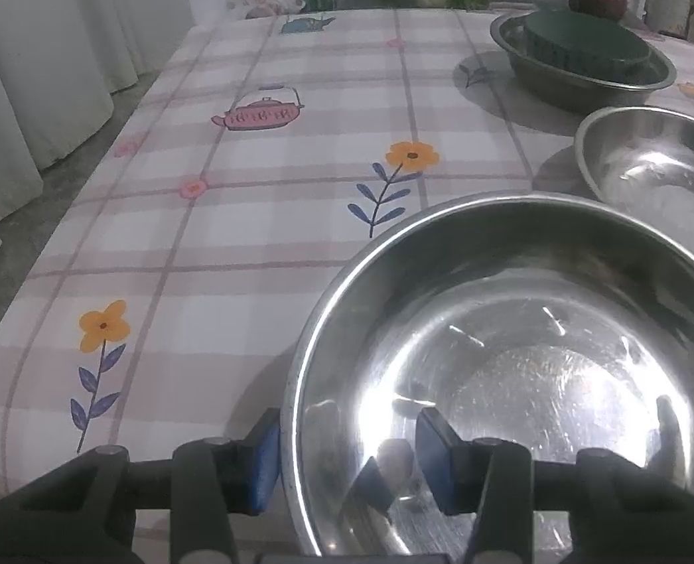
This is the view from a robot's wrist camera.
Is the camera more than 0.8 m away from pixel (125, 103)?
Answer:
yes
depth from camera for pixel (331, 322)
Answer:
0.162 m
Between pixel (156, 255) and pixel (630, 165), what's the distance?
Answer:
0.323 m
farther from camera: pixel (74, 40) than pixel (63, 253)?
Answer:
yes
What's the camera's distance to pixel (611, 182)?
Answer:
0.293 m
